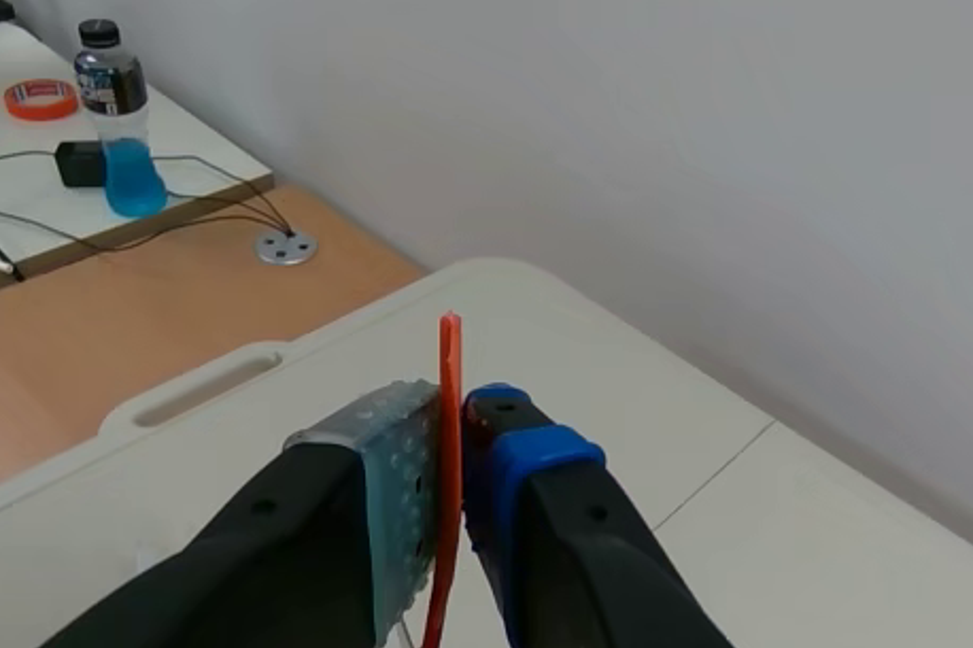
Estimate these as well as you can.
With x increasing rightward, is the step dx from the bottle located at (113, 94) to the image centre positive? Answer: yes
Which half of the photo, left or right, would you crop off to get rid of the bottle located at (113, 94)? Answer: left
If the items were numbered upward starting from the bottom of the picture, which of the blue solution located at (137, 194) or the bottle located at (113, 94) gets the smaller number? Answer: the blue solution
